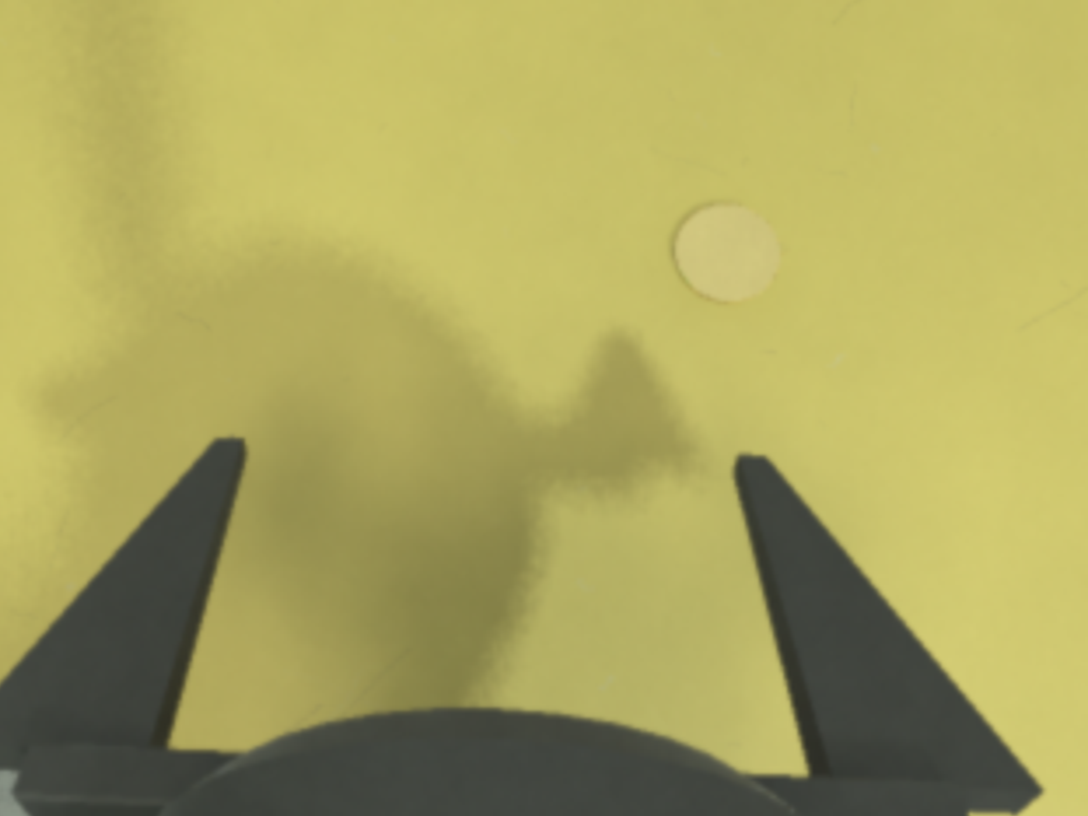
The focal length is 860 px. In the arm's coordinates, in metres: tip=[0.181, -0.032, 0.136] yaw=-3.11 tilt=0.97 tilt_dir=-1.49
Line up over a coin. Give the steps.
Coin: pixel (725, 253)
Where the gripper would land if it went straight down: (497, 476)
Offset right in the image ≈ 0.048 m
Offset up in the image ≈ 0.048 m
Image right, in the arm's axes = (cos(yaw), sin(yaw)) = (cos(-3.11), sin(-3.11)) = (-1.000, -0.032)
Image up, in the arm's axes = (-sin(yaw), cos(yaw)) = (0.032, -1.000)
Move = offset right × image right + offset up × image up = 0.048 × (-1.000, -0.032) + 0.048 × (0.032, -1.000) = (-0.046, -0.050) m
Goal = tip + move = (0.181, -0.032) + (-0.046, -0.050) = (0.135, -0.082) m
Distance to move = √((-0.046)² + (-0.050)²) = 0.068 m
Already lined up (within 0.02 m)? 0.068 ≥ 0.02, so no
